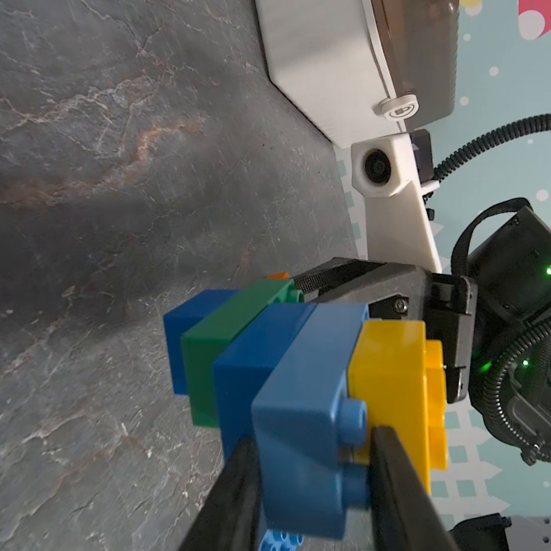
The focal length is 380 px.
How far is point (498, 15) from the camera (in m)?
0.652
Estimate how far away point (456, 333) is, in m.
0.200
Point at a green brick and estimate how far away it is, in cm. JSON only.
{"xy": [211, 336], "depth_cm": 12.5}
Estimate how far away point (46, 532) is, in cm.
13.2
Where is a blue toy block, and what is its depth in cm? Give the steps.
Location: (307, 422)
Edge pixels: (253, 421), (366, 421)
Size in the image = 366 − 253 = 113 px
Physical size ≈ 2.4 cm
Distance from the camera = focal length × physical size / size in the image = 380 × 2.4 / 113 = 8.1 cm
